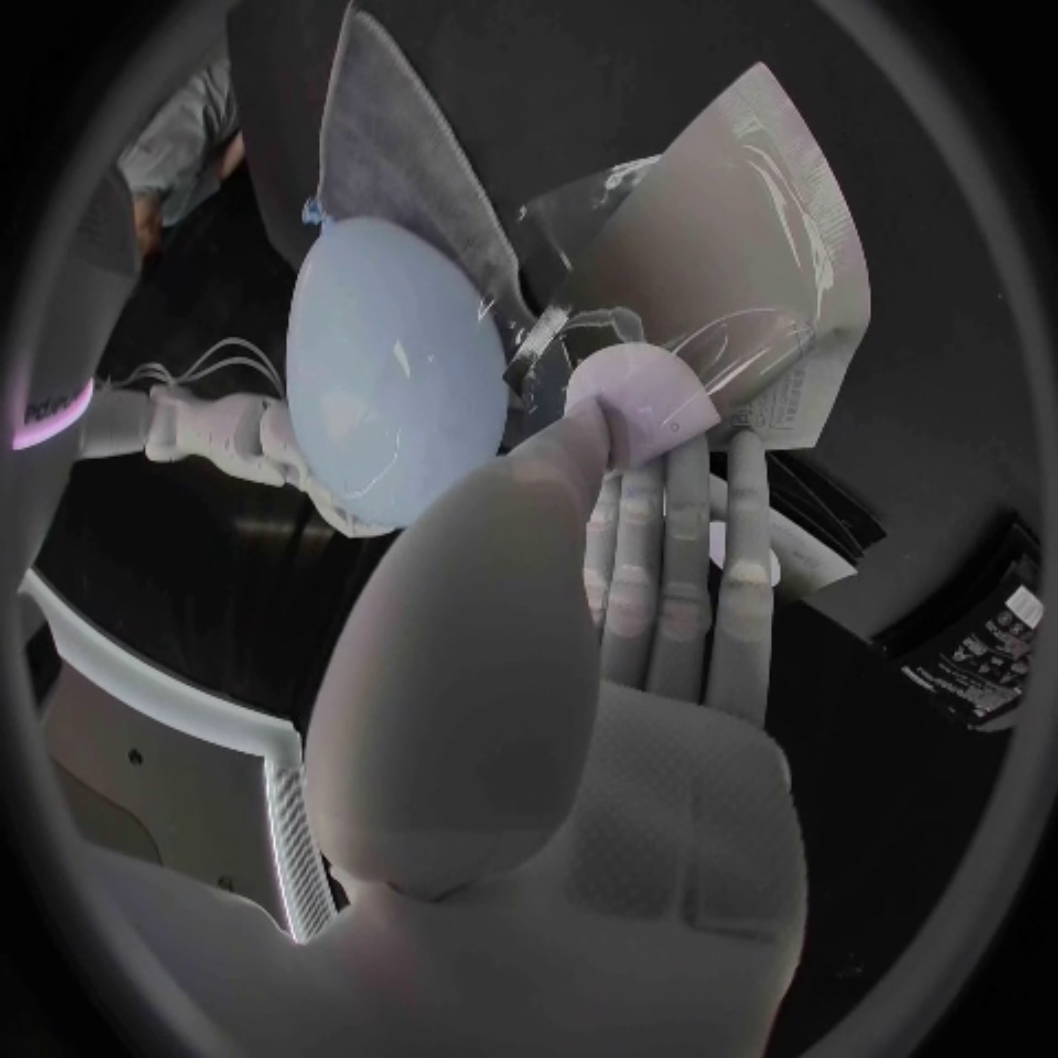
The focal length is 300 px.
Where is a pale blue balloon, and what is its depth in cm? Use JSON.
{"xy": [395, 362], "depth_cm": 15.4}
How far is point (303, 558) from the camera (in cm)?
118.9
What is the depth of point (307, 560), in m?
1.21
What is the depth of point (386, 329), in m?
0.15
